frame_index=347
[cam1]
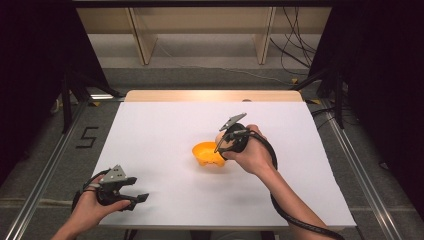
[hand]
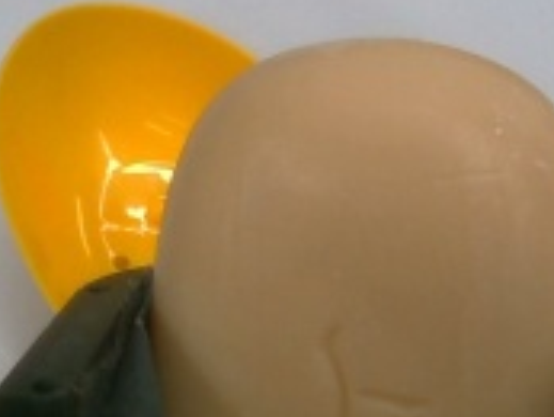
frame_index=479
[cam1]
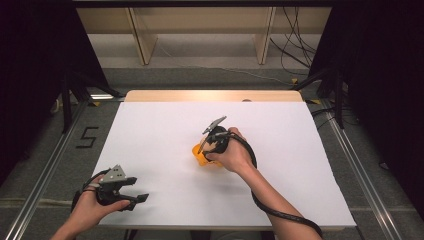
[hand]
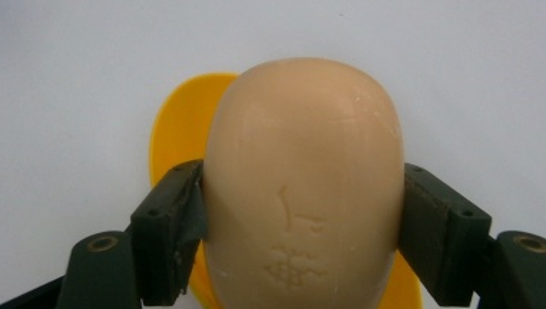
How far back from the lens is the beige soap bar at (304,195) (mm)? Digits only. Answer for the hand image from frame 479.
74

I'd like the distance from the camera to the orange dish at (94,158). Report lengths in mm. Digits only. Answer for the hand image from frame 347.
182

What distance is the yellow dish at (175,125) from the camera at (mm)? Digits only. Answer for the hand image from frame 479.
125

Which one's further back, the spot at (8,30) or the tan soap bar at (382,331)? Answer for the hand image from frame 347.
spot at (8,30)

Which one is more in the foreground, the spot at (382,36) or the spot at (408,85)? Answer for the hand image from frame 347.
spot at (408,85)

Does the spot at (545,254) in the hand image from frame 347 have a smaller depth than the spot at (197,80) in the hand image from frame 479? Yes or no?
Yes

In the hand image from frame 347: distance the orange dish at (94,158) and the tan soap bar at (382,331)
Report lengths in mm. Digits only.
126

